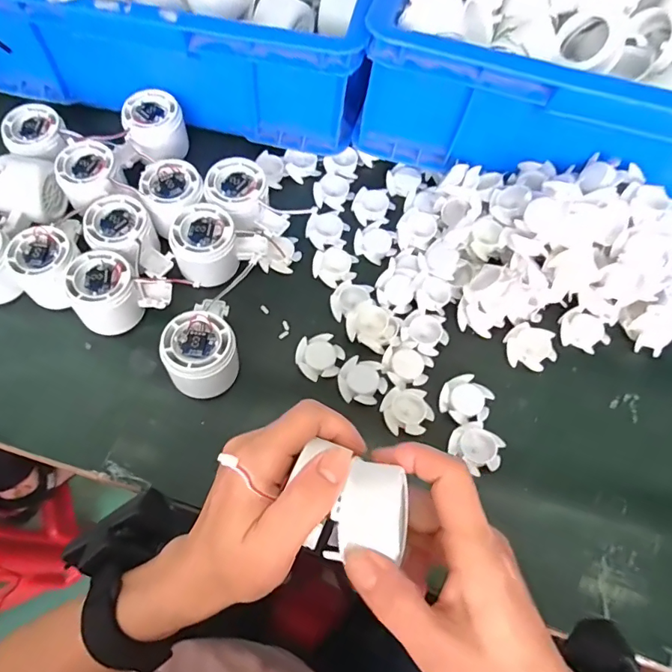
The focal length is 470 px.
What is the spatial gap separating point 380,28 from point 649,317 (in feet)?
1.068

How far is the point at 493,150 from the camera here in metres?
0.474

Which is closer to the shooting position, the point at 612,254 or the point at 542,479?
the point at 542,479

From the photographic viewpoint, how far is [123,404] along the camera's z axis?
386 millimetres

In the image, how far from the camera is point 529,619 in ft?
0.696

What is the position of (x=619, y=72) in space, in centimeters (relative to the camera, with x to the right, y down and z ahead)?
(24.1, -22.6, 46.3)

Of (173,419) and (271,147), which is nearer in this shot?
(173,419)

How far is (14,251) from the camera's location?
1.249 ft

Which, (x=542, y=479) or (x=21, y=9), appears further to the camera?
(x=21, y=9)

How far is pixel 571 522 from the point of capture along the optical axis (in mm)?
370

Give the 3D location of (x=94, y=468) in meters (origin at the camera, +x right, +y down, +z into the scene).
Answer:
(-0.198, 0.108, 0.356)

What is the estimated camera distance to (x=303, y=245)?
0.460m

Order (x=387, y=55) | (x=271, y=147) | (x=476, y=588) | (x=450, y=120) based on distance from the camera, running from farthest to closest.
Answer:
(x=271, y=147) > (x=450, y=120) > (x=387, y=55) > (x=476, y=588)

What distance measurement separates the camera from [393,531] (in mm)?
216

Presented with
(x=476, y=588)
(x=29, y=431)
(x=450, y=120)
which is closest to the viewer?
(x=476, y=588)

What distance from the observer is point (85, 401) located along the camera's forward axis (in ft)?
1.264

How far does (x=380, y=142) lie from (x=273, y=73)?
0.392 ft

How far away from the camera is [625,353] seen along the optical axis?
0.438m

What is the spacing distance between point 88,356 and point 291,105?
0.319 metres

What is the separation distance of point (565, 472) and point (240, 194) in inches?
14.13

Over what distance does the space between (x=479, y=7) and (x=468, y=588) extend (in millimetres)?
483

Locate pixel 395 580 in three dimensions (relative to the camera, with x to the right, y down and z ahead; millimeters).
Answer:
(25, 108, 203)

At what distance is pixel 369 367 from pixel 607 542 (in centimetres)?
21.9
